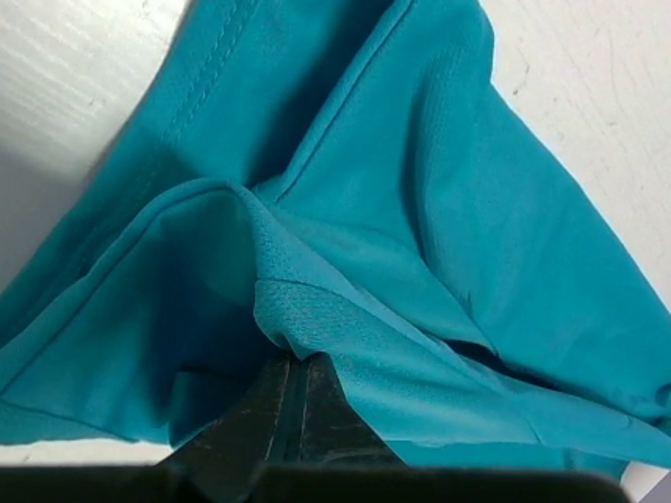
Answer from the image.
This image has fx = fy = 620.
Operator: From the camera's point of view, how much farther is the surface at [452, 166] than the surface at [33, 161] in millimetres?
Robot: 60mm
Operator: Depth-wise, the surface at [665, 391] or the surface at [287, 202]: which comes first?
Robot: the surface at [287, 202]
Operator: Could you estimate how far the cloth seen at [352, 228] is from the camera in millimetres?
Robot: 215mm
